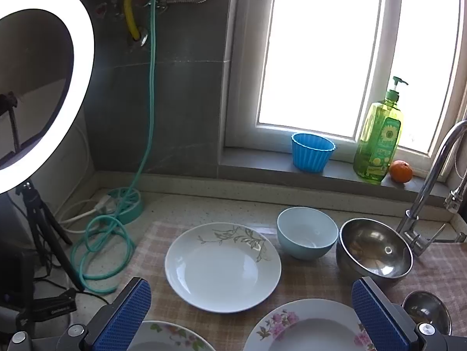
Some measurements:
Does the light blue bowl located at (311,149) surpass 4 centimeters in width?

Yes.

Of the large steel bowl located at (369,249) and the small steel bowl located at (423,306), which is a longer way from the camera?

large steel bowl

Could you check which is nearer to the camera, the light blue bowl located at (311,149) or the leaf-patterned plate located at (222,267)?

leaf-patterned plate

